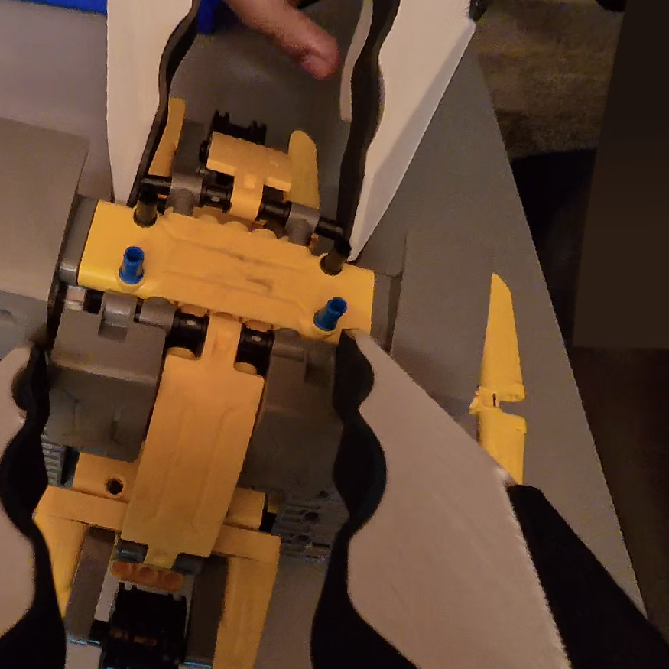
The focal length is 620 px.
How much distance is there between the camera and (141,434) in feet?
0.476

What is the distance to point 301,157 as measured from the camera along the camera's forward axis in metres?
0.220

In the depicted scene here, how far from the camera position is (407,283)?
6.41 inches

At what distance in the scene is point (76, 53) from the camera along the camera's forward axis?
0.321 m

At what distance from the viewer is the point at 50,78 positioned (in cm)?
30.8

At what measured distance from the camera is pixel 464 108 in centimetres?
39.2

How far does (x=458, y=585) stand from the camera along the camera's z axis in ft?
0.255

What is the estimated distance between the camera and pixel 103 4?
1.089 ft

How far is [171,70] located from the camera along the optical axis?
6.41 inches
